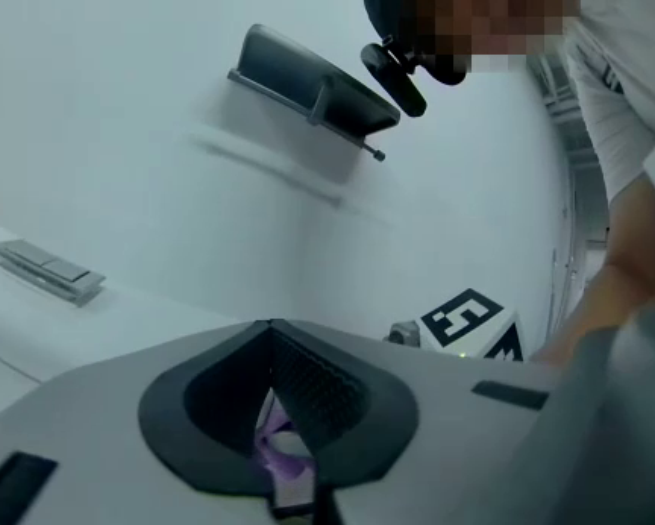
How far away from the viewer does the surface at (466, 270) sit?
651 mm
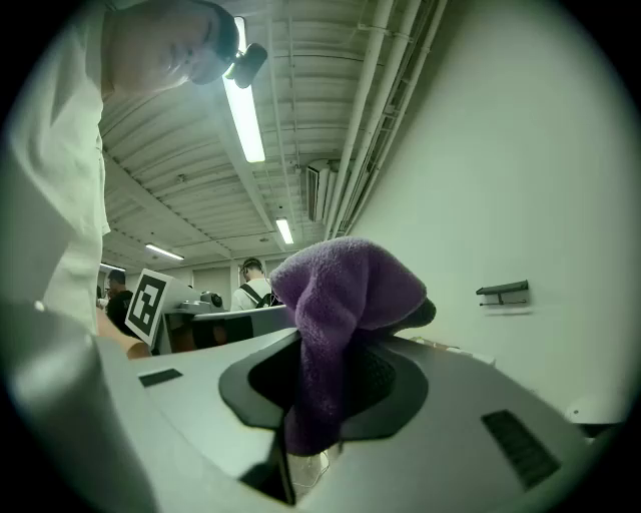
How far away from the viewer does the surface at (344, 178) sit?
1672 mm
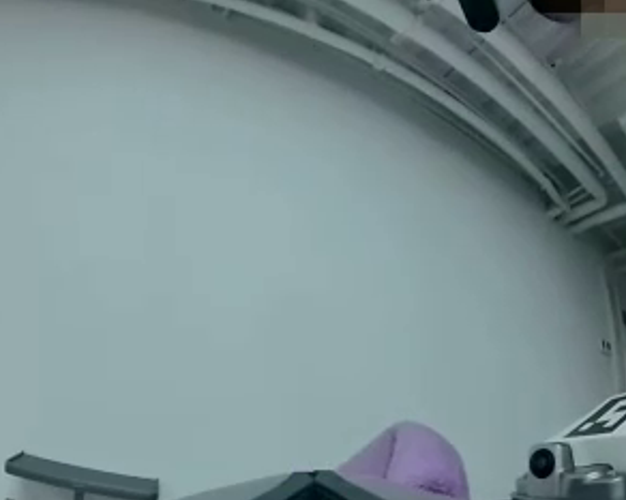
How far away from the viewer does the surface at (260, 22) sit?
1256 mm
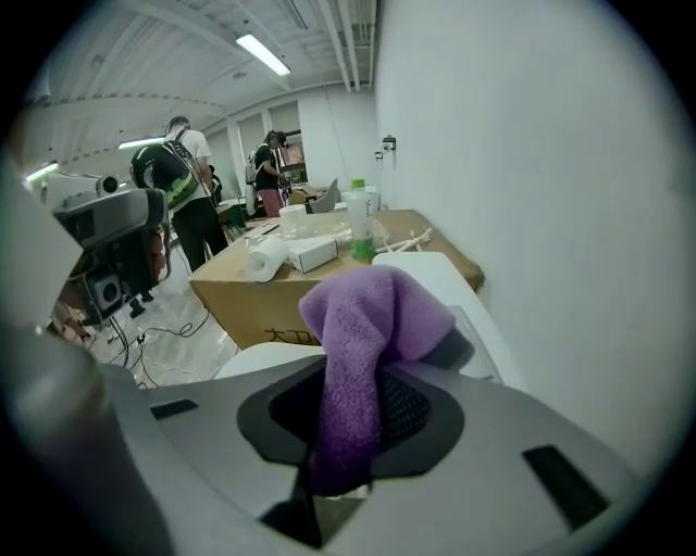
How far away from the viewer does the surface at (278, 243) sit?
373 mm
